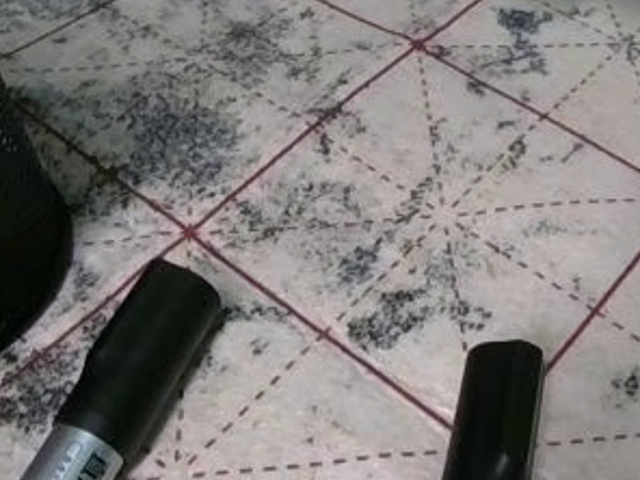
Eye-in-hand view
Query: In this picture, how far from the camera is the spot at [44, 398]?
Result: 20.8 cm
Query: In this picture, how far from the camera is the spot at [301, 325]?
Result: 21.6 cm
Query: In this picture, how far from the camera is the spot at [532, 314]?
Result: 21.2 cm
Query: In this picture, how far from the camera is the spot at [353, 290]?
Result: 22.1 cm
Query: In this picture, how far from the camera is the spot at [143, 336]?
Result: 19.7 cm
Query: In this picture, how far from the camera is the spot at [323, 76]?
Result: 27.2 cm
